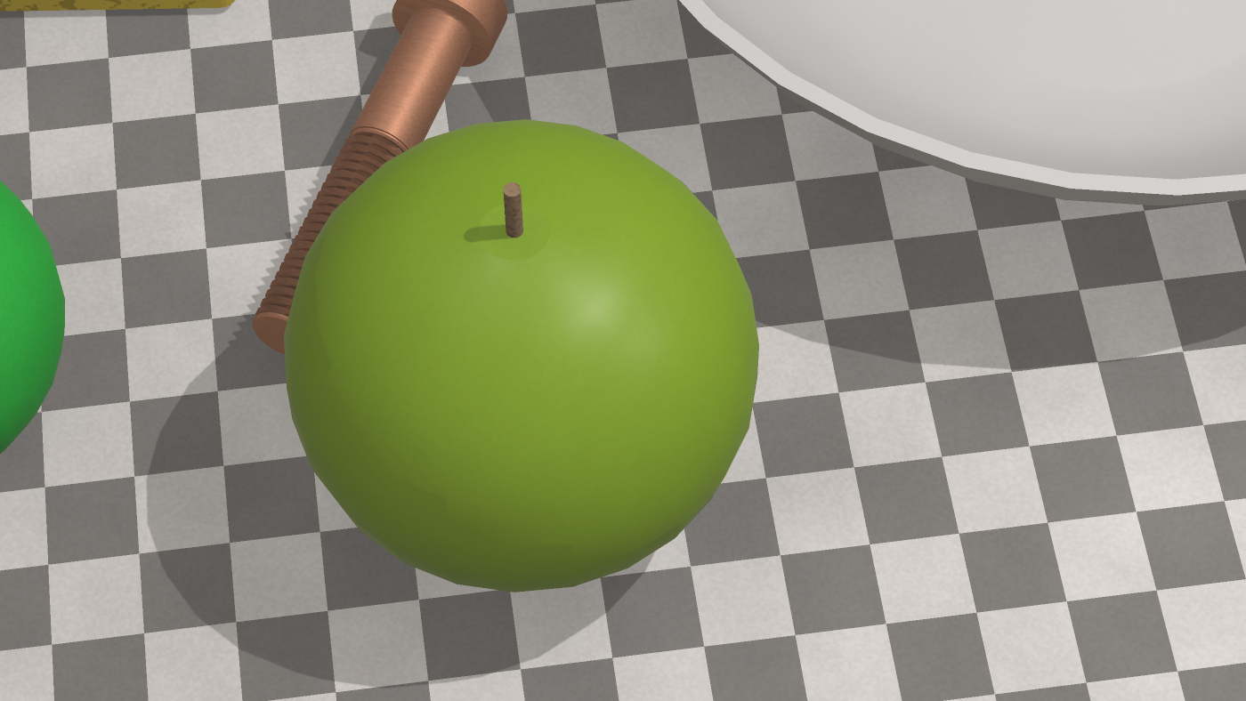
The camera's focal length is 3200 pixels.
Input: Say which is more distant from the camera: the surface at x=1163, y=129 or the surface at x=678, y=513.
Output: The surface at x=1163, y=129 sits farther back.
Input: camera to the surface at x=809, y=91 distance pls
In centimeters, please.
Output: 49.9 centimeters from the camera.
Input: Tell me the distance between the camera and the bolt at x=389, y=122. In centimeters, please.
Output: I'd say 53.6 centimeters.
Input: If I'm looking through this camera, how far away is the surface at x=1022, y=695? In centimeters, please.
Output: Looks like 49.4 centimeters.
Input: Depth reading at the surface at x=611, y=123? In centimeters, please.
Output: 55.5 centimeters or so.
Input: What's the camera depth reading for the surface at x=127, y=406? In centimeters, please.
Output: The surface at x=127, y=406 sits about 52.4 centimeters away.
